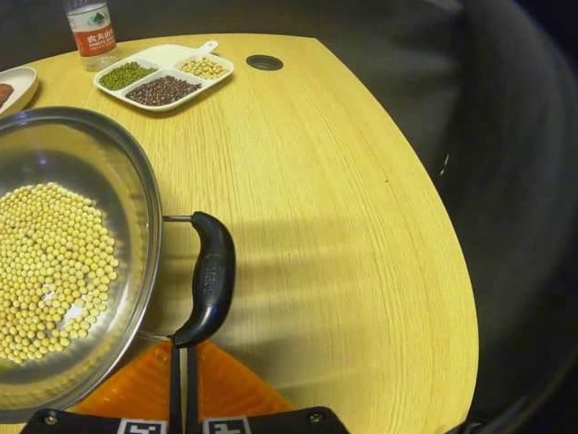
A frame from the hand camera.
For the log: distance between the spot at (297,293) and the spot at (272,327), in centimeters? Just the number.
3
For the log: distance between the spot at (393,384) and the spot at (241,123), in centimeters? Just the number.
31
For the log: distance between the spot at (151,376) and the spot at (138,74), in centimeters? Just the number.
39
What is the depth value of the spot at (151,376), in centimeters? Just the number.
9
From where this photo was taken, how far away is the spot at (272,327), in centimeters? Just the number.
19
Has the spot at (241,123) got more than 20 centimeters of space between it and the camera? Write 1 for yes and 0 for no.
1
